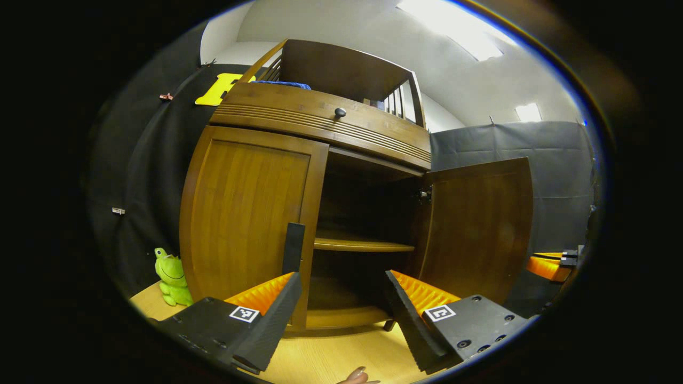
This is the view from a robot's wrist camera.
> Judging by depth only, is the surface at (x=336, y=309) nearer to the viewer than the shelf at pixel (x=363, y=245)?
no
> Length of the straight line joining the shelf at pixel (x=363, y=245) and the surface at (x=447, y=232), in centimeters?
About 19.5 cm, straight-line.
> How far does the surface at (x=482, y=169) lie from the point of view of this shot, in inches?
The depth is 10.2 in.
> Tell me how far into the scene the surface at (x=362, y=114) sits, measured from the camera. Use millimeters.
Looks like 371 mm.
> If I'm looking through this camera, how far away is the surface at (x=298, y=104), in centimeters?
It's about 32.6 cm away.
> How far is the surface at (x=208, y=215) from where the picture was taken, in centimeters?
Roughly 24.8 cm from the viewpoint.
